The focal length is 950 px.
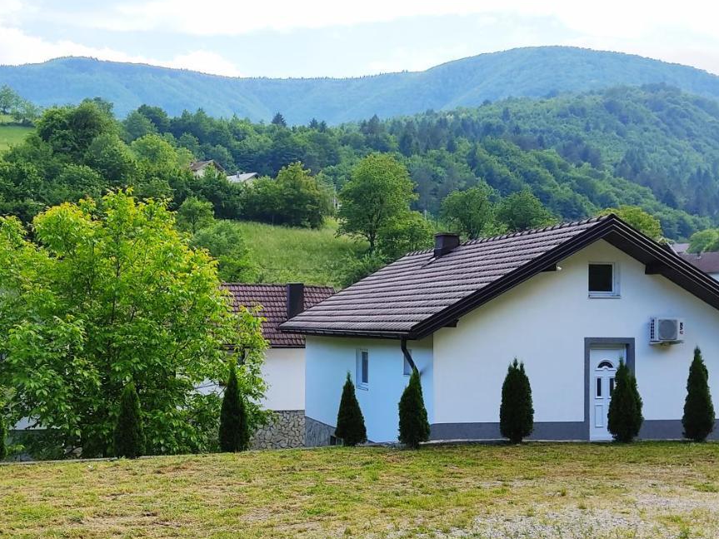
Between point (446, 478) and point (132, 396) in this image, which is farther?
point (132, 396)

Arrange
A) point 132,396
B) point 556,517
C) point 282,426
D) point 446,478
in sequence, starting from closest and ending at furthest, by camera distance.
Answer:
point 556,517, point 446,478, point 132,396, point 282,426

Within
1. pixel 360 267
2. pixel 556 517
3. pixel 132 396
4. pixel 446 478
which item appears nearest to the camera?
pixel 556 517

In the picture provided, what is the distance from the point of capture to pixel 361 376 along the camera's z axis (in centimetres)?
2128

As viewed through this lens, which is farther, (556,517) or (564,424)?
(564,424)

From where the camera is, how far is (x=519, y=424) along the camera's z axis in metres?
17.9

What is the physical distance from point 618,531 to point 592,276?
1006 cm

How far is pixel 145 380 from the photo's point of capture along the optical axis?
63.0ft

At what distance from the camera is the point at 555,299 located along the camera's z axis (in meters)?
18.9

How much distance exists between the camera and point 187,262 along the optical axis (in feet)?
67.7

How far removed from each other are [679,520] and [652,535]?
0.96 metres

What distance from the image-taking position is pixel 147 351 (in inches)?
751

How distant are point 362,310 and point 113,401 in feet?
20.0

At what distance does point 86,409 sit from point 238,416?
10.9 feet

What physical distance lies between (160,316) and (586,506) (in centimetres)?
1094

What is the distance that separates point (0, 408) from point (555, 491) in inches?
410

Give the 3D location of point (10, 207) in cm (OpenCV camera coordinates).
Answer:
(-2457, -438, 6531)

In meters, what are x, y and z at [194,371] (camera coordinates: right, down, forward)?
(-3.42, 2.10, 19.51)

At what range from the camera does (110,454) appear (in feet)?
60.7

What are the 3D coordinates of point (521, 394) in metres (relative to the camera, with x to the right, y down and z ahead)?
(3.02, 2.33, 17.94)

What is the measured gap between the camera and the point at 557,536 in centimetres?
958

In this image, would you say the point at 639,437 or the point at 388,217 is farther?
the point at 388,217

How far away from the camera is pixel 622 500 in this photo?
1174cm
